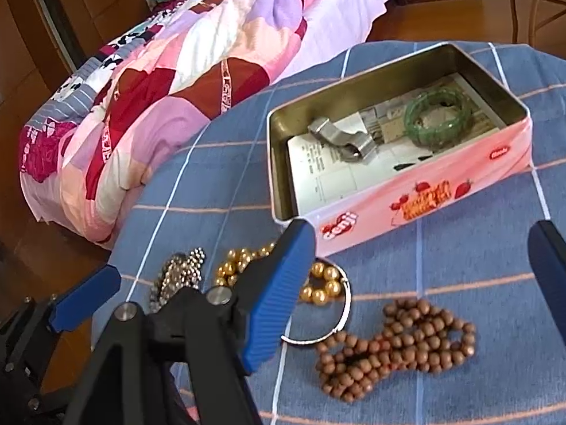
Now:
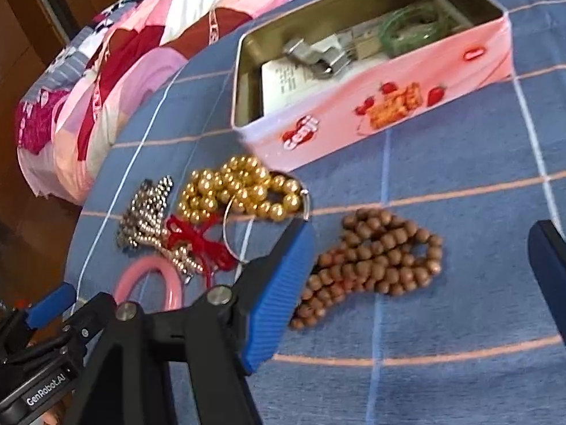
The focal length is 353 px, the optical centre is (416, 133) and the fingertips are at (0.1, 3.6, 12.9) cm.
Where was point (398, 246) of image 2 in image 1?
[437, 333]
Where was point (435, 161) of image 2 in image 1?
[464, 254]
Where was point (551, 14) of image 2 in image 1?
out of view
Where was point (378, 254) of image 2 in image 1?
[419, 340]
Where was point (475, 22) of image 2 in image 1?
[495, 109]
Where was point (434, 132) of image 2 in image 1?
[461, 224]
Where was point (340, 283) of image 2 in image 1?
[388, 366]
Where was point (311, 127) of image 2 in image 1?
[350, 221]
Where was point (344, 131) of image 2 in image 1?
[379, 223]
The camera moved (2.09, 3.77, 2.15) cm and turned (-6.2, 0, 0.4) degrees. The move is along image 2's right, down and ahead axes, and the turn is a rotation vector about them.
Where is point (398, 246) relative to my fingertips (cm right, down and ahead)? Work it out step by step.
Same point in image 1: (437, 333)
Lens distortion: too large to triangulate
Depth by eye ≈ 16.3 cm
Right of the camera ≈ -0.9 cm
Down from the camera ≈ 5.4 cm
Offset = (right, down, depth) - fingertips = (-0.9, 5.4, 16.3) - (0.1, 3.6, 12.9) = (-1.0, 1.8, 3.4) cm
Between the fingers? no
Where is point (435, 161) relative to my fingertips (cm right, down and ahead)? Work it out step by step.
Same point in image 1: (464, 254)
Lens distortion: too large to triangulate
Depth by eye ≈ 20.8 cm
Right of the camera = (x - centre x) * depth / focal length = (435 - 416) * 20.8 / 353 = 1.1 cm
Down from the camera = (y - centre y) * depth / focal length = (161 - 133) * 20.8 / 353 = 1.6 cm
Offset = (right, down, depth) - fingertips = (1.1, 1.6, 20.8) - (0.1, 3.6, 12.9) = (1.0, -2.0, 7.9) cm
Between the fingers? no
